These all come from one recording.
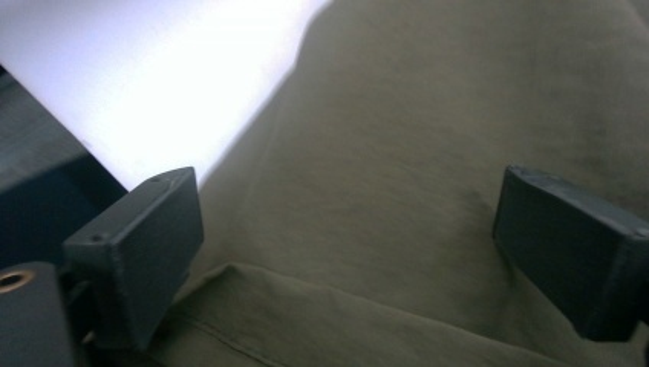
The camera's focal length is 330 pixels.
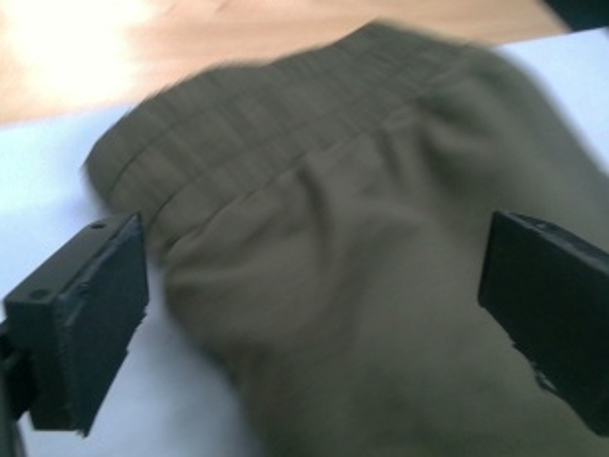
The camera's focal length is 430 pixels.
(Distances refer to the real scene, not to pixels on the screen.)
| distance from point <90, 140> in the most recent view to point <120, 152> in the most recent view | 0.5 in. |
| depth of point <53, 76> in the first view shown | 7.3 in. |
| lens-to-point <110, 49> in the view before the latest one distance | 7.5 in. |
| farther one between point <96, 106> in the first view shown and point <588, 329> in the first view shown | Point <96, 106> in the first view shown. |
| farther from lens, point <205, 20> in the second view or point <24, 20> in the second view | Point <205, 20> in the second view. |
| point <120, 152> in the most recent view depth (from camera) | 6.3 in. |
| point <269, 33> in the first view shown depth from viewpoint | 7.3 in. |
